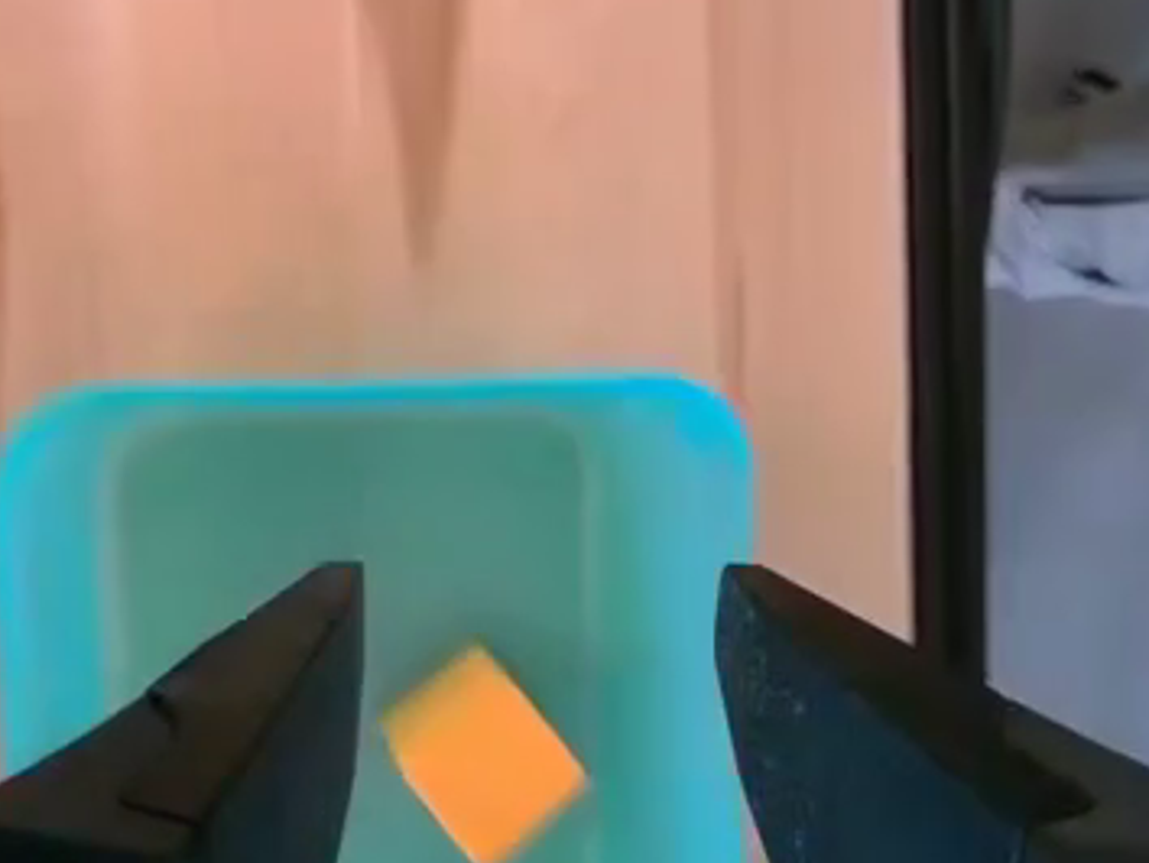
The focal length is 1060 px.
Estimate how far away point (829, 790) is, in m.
0.082
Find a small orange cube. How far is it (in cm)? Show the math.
Position in the image: (485, 754)
Opposite edges: (422, 684), (541, 833)
Span in the image = √((541 − 422)² + (833 − 684)²) = 191 px
Actual span ≈ 4.2 cm
Depth = focal length × actual span / span in the image = 1060 × 4.2 / 191 = 23.3 cm
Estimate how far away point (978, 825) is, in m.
0.064
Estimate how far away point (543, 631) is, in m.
0.252
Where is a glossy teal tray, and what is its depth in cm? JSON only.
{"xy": [63, 540], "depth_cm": 22.9}
